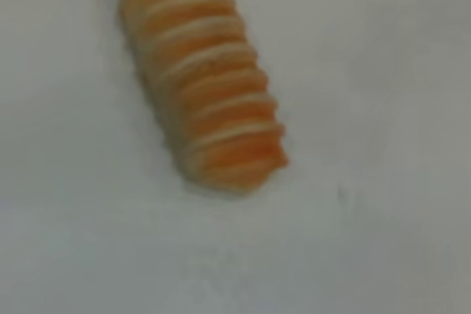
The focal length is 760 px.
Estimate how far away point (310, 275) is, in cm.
42.1
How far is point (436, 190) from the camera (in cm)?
44.6
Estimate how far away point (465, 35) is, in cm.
48.0
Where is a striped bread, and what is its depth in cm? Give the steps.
Position in the image: (186, 26)
Edges: (150, 92), (253, 50)
Apparent size = √((253 − 150)² + (92 − 50)²) = 111 px
Actual size ≈ 6.1 cm
Distance = focal length × actual size ÷ apparent size = 760 × 6.1 ÷ 111 = 41.8 cm
